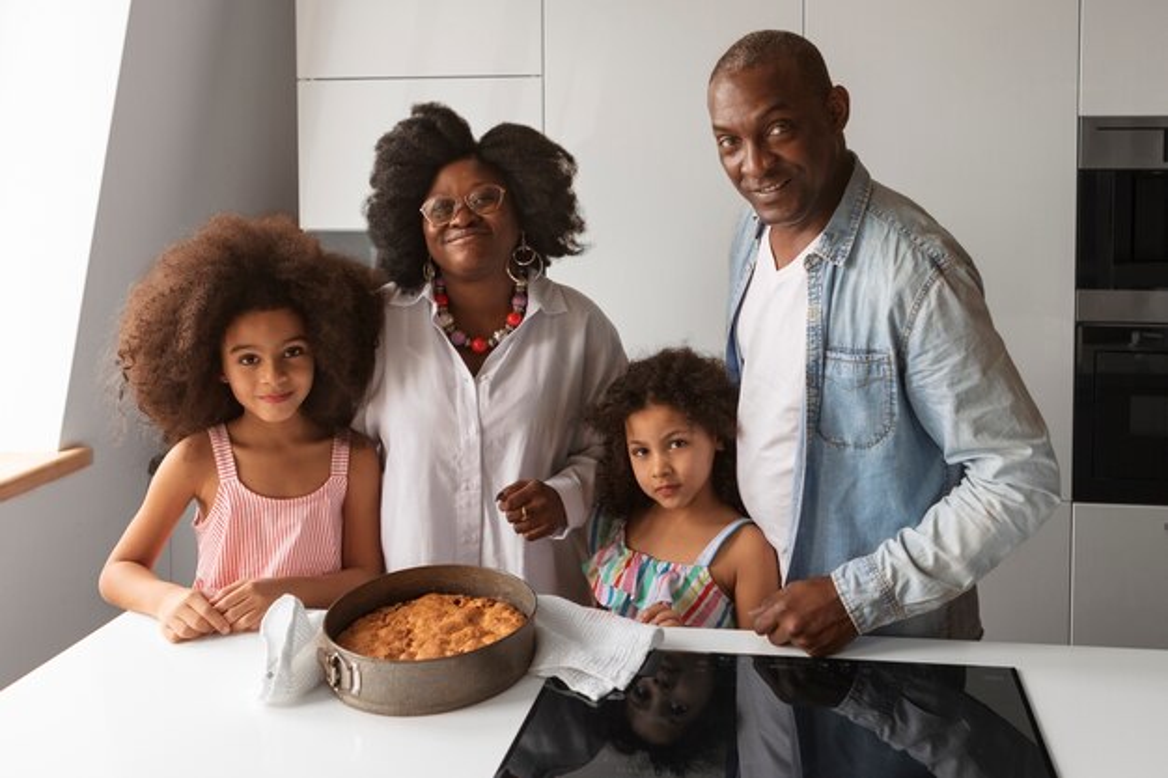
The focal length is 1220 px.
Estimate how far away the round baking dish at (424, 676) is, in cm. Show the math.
Endpoints: (319, 640), (536, 640)
Physical size ≈ 20.9 cm
Size in pixels = 536 − 319 = 217 px
Distance from the camera = focal length × physical size ÷ size in pixels = 1220 × 20.9 ÷ 217 = 117.5 cm
